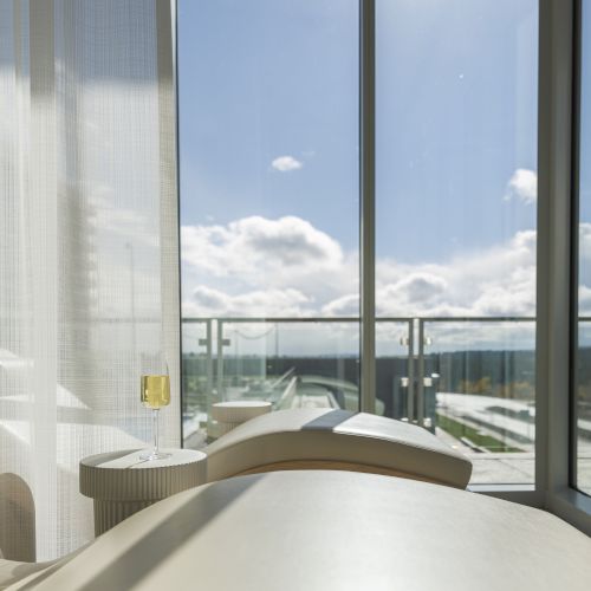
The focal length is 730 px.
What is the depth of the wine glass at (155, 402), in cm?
204.7
